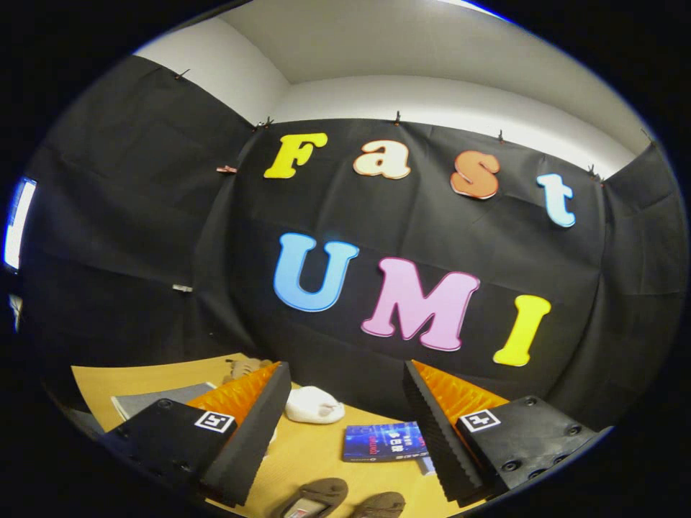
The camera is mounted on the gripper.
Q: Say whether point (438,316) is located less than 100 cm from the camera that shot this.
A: Yes
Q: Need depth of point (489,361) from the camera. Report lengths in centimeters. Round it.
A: About 66 cm from the camera.
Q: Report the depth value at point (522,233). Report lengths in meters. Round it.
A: Maybe 0.71 m.
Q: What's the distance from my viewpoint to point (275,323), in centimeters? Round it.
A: Estimated at 93 cm.
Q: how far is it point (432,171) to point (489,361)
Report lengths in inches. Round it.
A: About 34 in.
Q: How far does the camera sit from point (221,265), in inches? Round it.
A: About 42 in.
